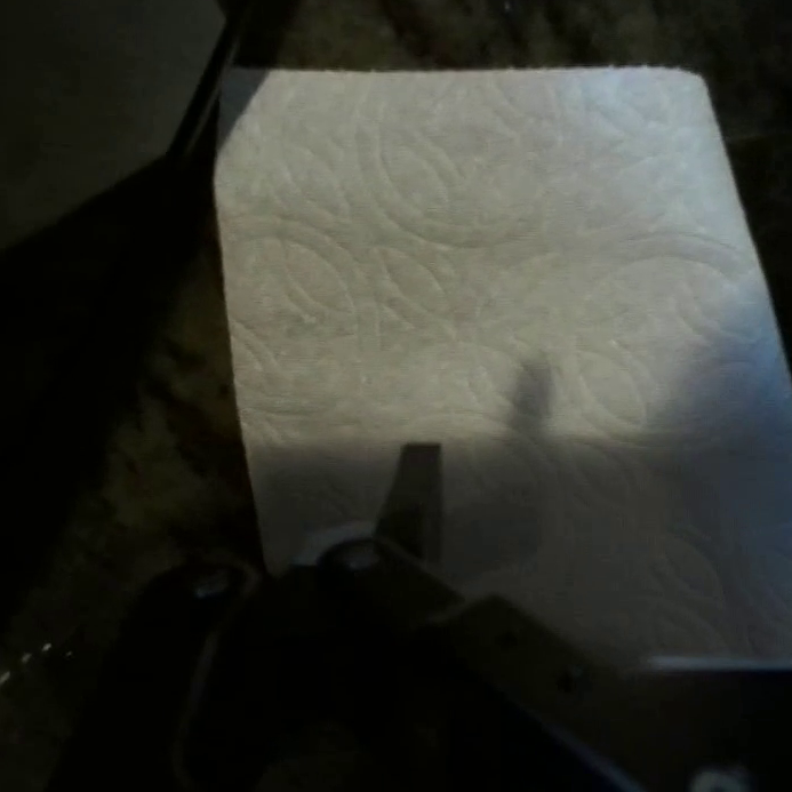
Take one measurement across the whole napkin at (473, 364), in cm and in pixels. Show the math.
Physical span ~ 15.4 cm
Edges: (234, 366), (784, 362)
Span in pixels = sqrt((784 - 234)**2 + (366 - 362)**2) = 550 px
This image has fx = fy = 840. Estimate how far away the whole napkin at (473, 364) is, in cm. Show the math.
Distance = focal length * physical span / span in pixels = 840 * 15.4 / 550 = 23.5 cm
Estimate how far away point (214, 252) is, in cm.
24.2
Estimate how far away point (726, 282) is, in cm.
21.6
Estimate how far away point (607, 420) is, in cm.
23.2
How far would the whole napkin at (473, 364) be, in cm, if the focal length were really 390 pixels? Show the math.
Distance = focal length * physical span / span in pixels = 390 * 15.4 / 550 = 10.9 cm
